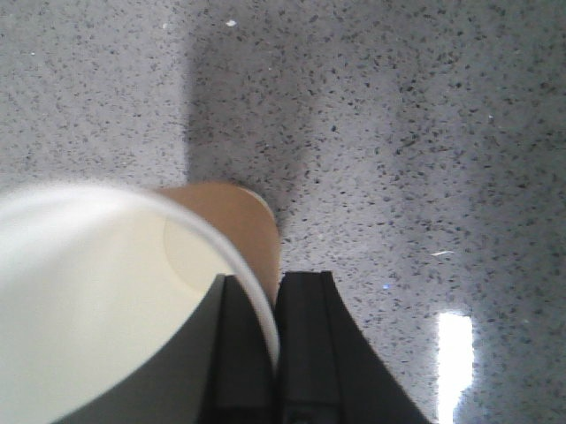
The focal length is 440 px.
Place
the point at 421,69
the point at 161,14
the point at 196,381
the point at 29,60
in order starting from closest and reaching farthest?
the point at 196,381 → the point at 421,69 → the point at 161,14 → the point at 29,60

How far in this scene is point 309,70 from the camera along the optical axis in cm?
21.8

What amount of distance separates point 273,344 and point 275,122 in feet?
0.518

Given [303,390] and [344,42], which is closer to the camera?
[303,390]

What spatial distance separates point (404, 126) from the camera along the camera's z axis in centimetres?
20.5

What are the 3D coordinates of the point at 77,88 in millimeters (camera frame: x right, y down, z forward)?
(-121, -65, 270)

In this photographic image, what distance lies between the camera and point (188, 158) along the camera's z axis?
24.6 cm

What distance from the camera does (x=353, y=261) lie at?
0.220 metres

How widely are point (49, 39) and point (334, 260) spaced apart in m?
0.221

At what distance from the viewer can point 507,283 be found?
0.647ft

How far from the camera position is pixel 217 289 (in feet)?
0.340

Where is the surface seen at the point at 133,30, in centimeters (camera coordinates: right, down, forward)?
(-8.1, -9.4, 25.2)

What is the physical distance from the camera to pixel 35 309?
0.134m

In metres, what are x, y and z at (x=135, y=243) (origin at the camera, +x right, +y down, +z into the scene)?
(-0.056, 0.020, 0.178)

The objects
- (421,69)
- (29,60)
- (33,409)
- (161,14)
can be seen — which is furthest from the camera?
(29,60)

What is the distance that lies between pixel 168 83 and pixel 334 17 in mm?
99

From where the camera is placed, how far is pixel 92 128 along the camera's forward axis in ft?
0.882

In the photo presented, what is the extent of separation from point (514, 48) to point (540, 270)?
0.097m

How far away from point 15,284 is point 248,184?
0.126m

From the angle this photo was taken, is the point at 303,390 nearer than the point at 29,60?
Yes

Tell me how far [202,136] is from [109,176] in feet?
0.227

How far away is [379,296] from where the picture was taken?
21.7 cm

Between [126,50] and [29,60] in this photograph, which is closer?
[126,50]
